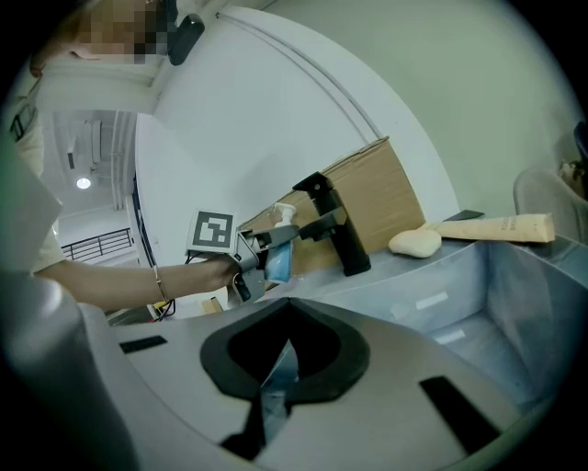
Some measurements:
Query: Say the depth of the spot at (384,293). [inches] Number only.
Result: 6.5
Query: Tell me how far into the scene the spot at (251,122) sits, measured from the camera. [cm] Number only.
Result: 37.4
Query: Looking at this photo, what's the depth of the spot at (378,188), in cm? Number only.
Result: 23.9
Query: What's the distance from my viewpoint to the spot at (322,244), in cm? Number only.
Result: 31.9
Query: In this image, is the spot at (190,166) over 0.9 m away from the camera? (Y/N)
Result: N.
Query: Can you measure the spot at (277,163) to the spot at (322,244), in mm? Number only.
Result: 254
